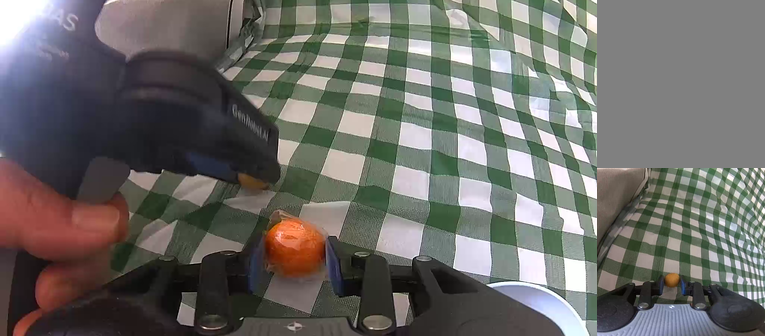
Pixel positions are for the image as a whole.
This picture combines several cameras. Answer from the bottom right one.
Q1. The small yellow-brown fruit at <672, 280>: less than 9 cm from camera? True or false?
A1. false

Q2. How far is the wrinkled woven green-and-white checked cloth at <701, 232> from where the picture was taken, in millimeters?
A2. 295 mm

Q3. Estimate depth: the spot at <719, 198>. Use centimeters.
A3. 32.8 cm

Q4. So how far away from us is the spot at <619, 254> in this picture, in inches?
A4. 6.3 in

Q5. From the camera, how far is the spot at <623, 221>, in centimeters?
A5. 19.0 cm

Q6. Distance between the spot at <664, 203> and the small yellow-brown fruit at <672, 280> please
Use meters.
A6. 0.265 m

